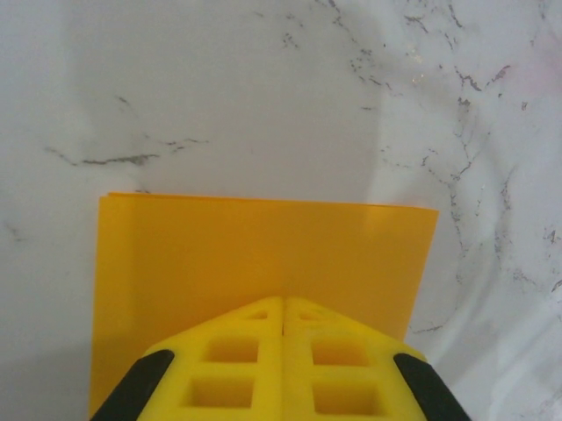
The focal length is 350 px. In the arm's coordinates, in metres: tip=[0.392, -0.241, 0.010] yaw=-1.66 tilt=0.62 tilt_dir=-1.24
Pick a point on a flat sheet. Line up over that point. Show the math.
Flat sheet: pixel (264, 246)
Going straight down, the gripper lands at: (283, 316)
Offset right in the picture ≈ -0.006 m
Offset up in the picture ≈ 0.023 m
Picture right, in the arm's axes = (cos(yaw), sin(yaw)) = (cos(-1.66), sin(-1.66)) = (-0.089, -0.996)
Picture up, in the arm's axes = (-sin(yaw), cos(yaw)) = (0.996, -0.089)
Move = offset right × picture right + offset up × picture up = -0.006 × (-0.089, -0.996) + 0.023 × (0.996, -0.089) = (0.023, 0.004) m
Target = tip + move = (0.392, -0.241) + (0.023, 0.004) = (0.415, -0.237) m
Distance to move = √(0.023² + 0.004²) = 0.023 m
Lined up to begin with (within 0.02 m)? 0.023 ≥ 0.02, so no
